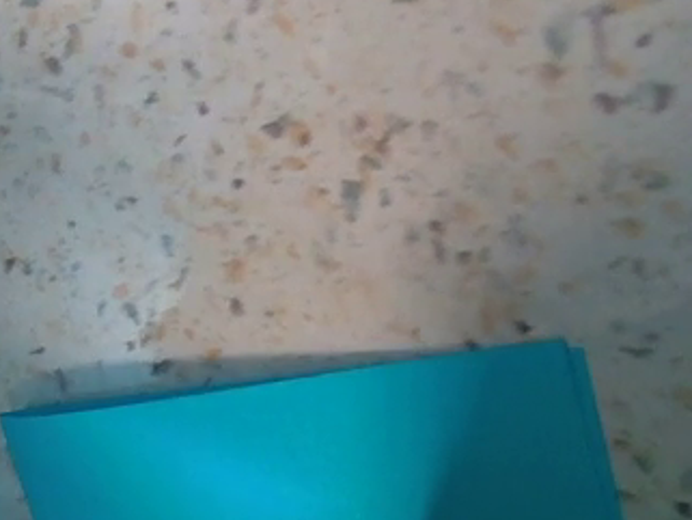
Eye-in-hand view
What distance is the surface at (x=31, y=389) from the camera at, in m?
I'd estimate 0.131 m.
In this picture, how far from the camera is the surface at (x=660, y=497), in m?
The depth is 0.076 m.
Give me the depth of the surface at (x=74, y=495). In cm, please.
That's 12.4 cm.
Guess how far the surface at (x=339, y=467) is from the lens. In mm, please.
95 mm or so.
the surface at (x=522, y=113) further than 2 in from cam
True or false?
true
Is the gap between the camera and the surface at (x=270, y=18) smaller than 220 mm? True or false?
true
